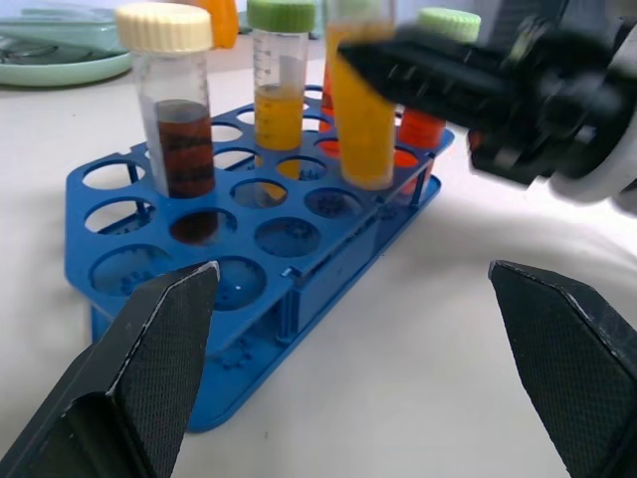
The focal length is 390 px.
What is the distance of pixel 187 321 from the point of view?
0.266 feet

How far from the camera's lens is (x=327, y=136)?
25.4cm

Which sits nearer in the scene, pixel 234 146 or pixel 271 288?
pixel 271 288

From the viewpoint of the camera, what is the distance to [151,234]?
0.163 m

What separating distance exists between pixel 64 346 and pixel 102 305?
5.2cm

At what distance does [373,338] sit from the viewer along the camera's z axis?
7.25 inches

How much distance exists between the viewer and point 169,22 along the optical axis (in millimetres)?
140

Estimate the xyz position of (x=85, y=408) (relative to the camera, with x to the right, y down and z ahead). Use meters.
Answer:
(-0.033, 0.024, 0.055)

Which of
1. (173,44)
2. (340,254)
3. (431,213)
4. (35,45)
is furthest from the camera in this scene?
(35,45)

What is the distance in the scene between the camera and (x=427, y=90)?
0.151 m

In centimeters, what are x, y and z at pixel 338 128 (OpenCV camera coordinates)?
(1.0, -5.5, 19.6)

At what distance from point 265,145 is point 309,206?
62mm

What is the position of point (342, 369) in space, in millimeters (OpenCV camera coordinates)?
(11, 56, 169)

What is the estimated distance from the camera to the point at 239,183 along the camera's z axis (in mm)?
203

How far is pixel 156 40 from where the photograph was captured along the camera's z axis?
140 mm

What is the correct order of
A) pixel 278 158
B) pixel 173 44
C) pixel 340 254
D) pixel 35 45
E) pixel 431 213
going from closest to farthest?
pixel 173 44
pixel 340 254
pixel 278 158
pixel 431 213
pixel 35 45

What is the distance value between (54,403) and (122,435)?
0.035 ft

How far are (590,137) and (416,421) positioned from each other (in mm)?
127

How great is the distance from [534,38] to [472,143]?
0.146ft

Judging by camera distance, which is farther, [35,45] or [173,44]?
[35,45]

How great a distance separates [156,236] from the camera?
6.37 inches

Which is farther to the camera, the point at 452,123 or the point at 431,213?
the point at 431,213

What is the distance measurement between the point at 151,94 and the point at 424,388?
163 millimetres
